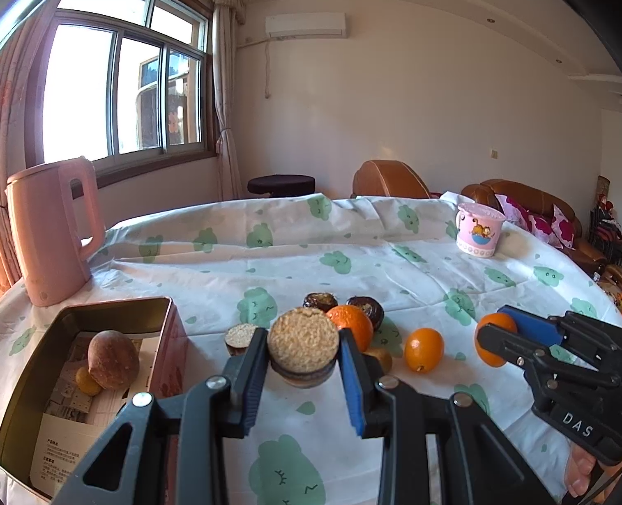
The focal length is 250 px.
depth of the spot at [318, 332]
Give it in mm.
approximately 108 millimetres

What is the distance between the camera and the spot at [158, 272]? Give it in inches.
approximately 12.4 inches

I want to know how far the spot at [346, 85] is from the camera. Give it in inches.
approximately 81.6 inches

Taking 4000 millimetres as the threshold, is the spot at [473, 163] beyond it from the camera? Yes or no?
no

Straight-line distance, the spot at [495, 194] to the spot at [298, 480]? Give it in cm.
approximately 274.0 centimetres

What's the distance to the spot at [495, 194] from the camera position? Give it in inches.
approximately 77.7 inches

